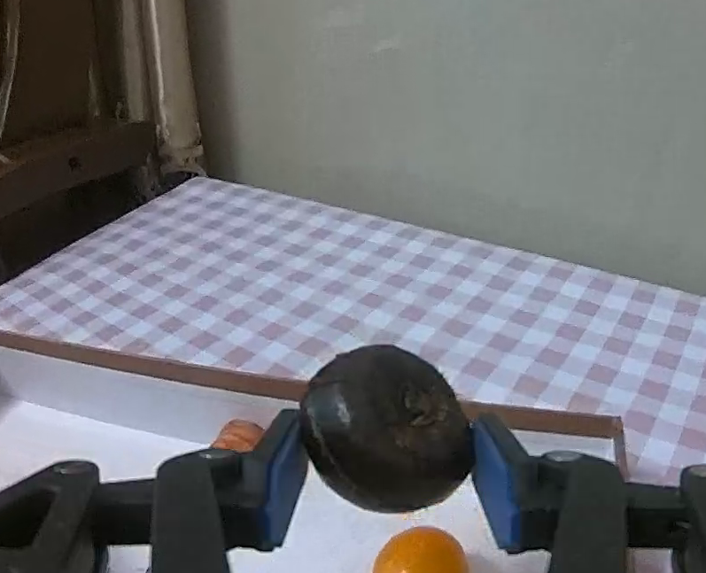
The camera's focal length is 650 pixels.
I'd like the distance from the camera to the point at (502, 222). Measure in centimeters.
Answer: 50.8
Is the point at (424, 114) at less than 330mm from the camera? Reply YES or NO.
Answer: NO
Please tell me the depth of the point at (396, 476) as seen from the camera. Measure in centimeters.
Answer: 12.6
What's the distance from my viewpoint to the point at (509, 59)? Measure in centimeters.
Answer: 44.7
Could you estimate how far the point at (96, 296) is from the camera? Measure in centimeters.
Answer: 43.9
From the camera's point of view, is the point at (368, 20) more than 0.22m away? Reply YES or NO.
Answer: YES
